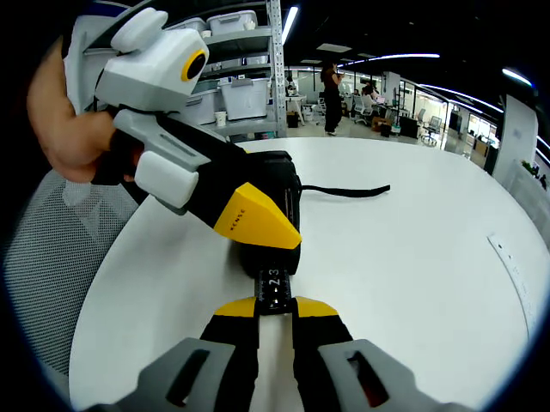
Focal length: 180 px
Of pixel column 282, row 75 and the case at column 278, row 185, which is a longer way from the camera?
Pixel column 282, row 75, by depth.
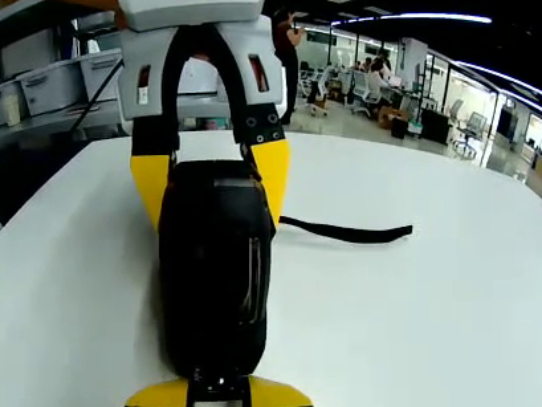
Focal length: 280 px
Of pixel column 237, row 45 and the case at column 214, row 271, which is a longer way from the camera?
Pixel column 237, row 45, by depth.
